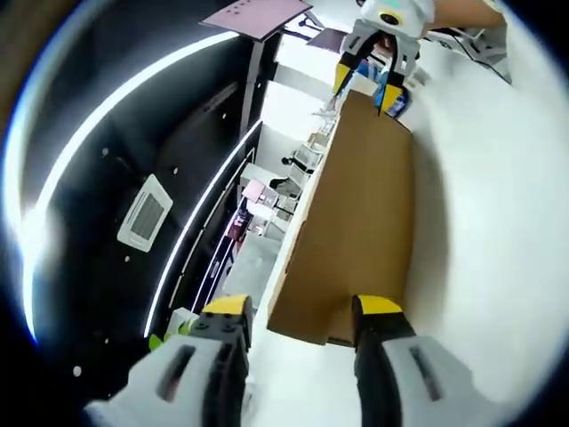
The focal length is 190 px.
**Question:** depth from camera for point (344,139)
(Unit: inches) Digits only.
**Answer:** 6.9

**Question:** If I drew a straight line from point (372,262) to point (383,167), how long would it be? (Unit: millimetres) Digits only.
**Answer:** 104

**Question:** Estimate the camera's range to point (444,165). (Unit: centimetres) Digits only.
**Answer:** 15.1

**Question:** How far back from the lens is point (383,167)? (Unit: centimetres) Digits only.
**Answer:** 18.0

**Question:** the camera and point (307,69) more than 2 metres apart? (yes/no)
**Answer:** Yes.

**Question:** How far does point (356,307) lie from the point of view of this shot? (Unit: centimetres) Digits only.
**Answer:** 10.0

